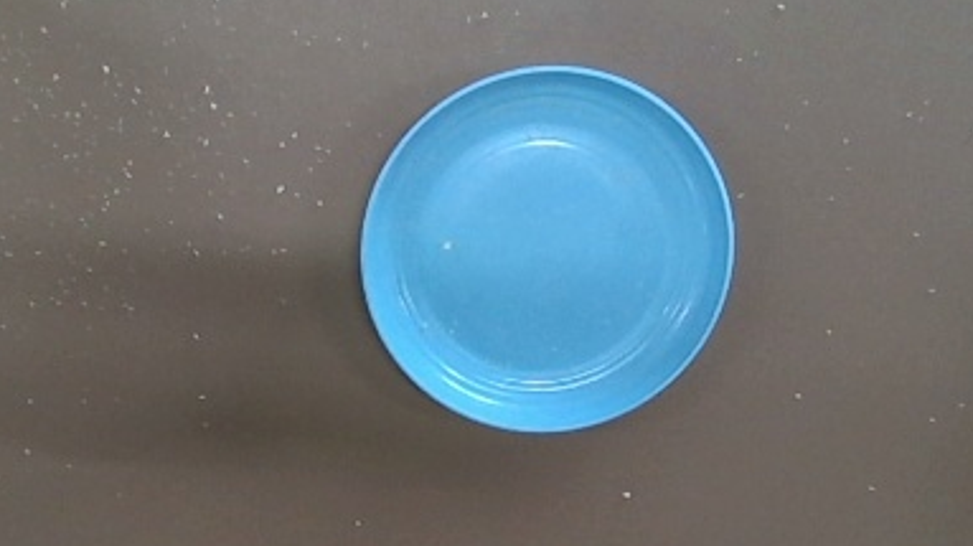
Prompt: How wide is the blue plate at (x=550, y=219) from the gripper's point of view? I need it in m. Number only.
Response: 0.197

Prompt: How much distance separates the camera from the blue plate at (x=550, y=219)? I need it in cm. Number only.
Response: 53.5

